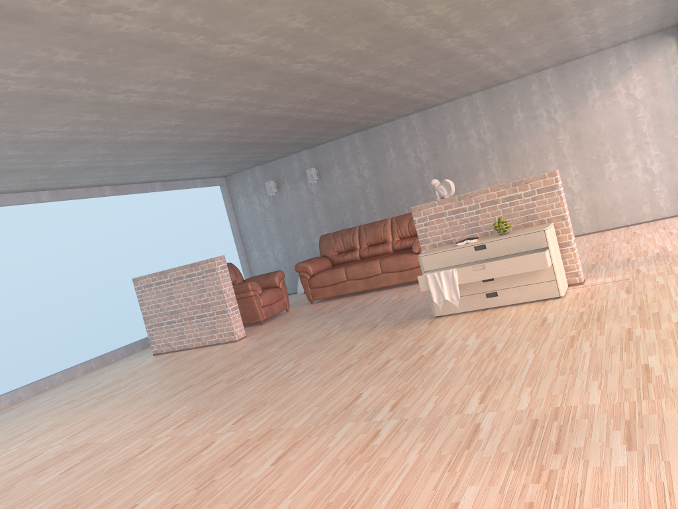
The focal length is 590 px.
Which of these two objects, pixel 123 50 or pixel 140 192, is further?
pixel 140 192

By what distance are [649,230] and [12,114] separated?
7145 mm

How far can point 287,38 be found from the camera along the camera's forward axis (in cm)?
423

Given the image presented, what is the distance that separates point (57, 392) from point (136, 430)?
319 cm

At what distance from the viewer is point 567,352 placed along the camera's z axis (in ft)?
11.5

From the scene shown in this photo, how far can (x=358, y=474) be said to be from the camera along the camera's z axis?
2594 millimetres

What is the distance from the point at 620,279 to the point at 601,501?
361 cm

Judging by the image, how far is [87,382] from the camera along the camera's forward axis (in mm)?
6975

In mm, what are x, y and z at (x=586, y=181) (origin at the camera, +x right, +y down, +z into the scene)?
(3582, -1050, 8506)

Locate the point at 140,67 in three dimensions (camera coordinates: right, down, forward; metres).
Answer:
(-1.37, -1.29, 4.04)

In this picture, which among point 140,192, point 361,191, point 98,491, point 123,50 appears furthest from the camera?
point 361,191

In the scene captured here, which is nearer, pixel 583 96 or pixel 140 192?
pixel 583 96

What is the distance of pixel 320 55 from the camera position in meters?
4.87

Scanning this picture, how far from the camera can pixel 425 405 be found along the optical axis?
323 centimetres

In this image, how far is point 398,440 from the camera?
2855 mm

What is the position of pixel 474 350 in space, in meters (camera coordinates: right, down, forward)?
(0.94, 0.67, 4.06)

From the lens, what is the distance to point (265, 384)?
15.2 ft

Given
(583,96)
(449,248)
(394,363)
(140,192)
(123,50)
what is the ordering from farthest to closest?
(140,192), (583,96), (449,248), (394,363), (123,50)

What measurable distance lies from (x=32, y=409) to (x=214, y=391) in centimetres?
258

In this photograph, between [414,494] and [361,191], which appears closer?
[414,494]

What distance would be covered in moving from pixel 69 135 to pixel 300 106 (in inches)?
97.3

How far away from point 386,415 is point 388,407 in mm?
123

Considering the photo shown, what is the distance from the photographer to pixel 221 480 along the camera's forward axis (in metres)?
2.92
